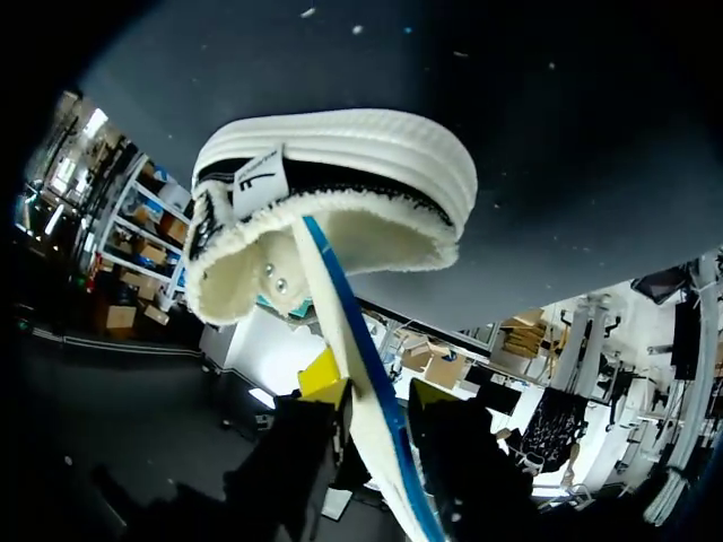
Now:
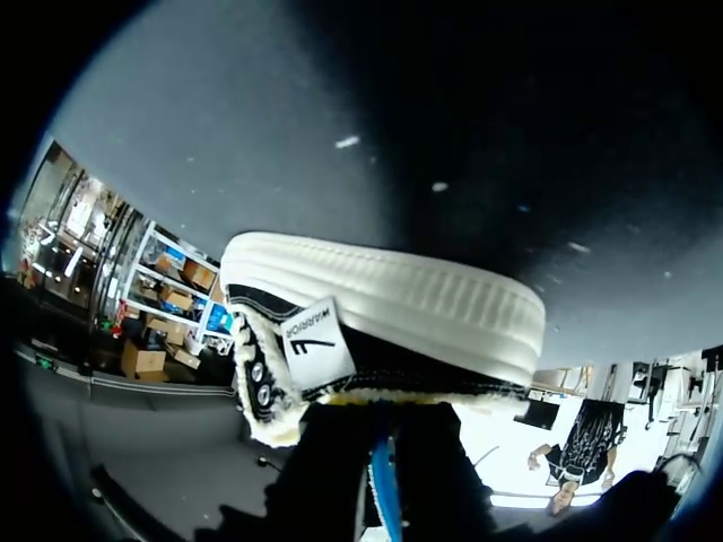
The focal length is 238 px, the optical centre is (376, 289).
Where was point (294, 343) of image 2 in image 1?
[242, 184]
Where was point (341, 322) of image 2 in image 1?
[284, 157]
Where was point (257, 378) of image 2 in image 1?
[202, 231]
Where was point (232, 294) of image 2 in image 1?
[200, 177]
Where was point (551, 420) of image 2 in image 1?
[512, 406]
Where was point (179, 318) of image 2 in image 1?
[151, 273]
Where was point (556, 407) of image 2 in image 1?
[518, 393]
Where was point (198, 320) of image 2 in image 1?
[170, 275]
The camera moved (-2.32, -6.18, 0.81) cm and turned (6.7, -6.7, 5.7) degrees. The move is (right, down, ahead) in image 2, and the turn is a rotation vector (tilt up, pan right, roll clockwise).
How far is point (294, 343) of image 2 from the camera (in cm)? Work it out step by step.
Match in image 1: (242, 184)
Lens distortion: too large to triangulate
Depth ≈ 10.6 cm
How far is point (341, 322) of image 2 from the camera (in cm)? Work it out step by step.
Match in image 1: (284, 157)
Lens distortion: too large to triangulate
Depth ≈ 9.9 cm
